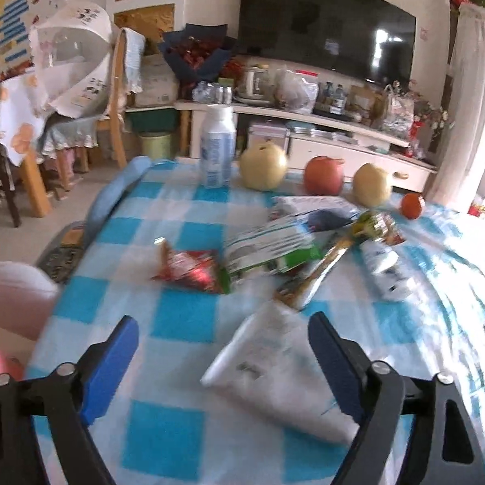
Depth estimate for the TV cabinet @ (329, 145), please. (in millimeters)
Approximately 1264 mm
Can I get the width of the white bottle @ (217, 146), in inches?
Approximately 2.1 in
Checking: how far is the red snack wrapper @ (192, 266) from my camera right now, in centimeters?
Approximately 23.3 cm
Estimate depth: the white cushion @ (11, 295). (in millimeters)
Approximately 216 mm
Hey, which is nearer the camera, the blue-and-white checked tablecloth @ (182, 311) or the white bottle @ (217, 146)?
The blue-and-white checked tablecloth
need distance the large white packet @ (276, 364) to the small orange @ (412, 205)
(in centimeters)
Approximately 42.4 cm
